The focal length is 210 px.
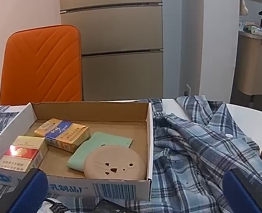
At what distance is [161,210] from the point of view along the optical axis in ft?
0.660

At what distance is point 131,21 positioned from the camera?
97.9 cm

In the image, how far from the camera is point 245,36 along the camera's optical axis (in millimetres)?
1124

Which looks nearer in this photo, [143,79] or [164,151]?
[164,151]

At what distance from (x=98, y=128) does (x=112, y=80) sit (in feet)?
2.495

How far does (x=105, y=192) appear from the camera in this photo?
22.4 centimetres

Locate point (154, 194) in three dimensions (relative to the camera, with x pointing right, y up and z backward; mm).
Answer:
(29, -108, -241)

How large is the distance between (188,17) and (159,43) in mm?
442

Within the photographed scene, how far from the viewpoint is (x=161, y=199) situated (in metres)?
0.230

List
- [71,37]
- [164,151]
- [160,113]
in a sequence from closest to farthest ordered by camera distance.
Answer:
[164,151]
[160,113]
[71,37]

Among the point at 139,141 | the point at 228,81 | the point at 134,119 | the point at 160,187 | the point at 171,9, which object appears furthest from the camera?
the point at 171,9

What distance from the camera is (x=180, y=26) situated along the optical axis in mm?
1498

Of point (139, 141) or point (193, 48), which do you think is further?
point (193, 48)

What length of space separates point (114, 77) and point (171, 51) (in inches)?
27.31

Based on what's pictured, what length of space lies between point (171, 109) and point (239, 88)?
1093mm

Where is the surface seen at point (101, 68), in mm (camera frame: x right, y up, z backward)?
(-152, 200, -1075)

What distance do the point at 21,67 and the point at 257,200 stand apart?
2.535 ft

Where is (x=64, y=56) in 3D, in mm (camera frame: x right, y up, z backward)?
(-209, 156, -627)

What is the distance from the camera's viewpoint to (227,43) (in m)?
1.107

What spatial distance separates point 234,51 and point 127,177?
116.2 cm

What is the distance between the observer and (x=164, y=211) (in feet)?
0.654

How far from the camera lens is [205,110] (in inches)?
15.69

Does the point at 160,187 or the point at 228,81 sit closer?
the point at 160,187
